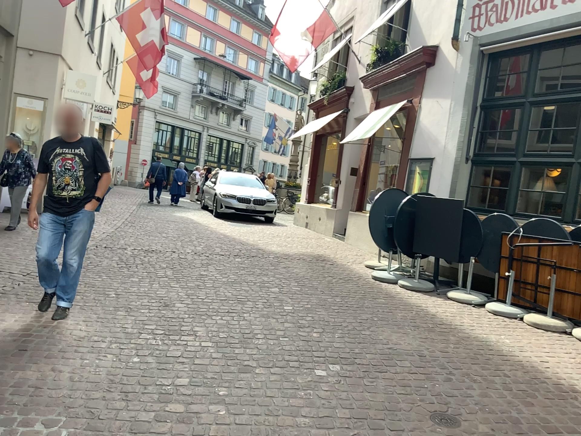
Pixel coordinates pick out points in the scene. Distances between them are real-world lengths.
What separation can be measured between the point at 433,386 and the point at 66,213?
3025 mm

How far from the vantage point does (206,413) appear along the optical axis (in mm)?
2605

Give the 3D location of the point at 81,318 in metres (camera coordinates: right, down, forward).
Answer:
(-1.66, 0.81, 3.94)

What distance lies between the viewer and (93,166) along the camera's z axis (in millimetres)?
3908

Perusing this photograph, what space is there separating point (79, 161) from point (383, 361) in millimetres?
2791

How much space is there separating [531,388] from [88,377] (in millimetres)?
2893

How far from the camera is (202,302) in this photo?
15.5 ft

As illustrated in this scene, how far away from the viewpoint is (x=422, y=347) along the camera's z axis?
155 inches

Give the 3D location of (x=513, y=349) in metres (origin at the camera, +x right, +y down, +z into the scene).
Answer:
(1.92, 1.11, 4.09)

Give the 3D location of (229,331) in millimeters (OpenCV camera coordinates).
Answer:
(-460, 919, 3930)

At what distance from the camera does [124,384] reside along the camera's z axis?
2.87 metres

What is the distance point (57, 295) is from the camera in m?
4.02

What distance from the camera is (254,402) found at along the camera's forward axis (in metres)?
2.77

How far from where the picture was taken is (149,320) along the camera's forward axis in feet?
13.3

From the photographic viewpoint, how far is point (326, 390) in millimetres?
3000

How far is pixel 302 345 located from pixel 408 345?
2.96 ft
